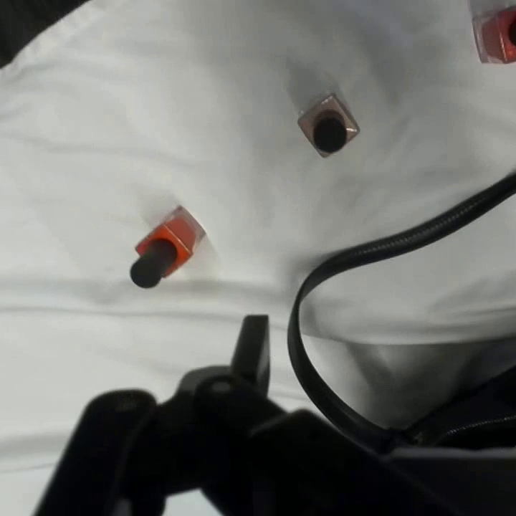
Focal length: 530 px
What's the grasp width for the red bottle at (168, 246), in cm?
To grasp the red bottle at (168, 246), the gripper must open about 2.7 centimetres.
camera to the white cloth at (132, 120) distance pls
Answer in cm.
The white cloth at (132, 120) has a depth from the camera of 33.2 centimetres.
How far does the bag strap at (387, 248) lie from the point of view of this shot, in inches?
The camera sees the bag strap at (387, 248) at a depth of 14.1 inches.
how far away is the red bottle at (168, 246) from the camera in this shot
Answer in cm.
Looking through the camera, the red bottle at (168, 246) is about 31.5 centimetres away.
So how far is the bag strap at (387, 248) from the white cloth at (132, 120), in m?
The distance of the bag strap at (387, 248) from the white cloth at (132, 120) is about 0.185 metres.
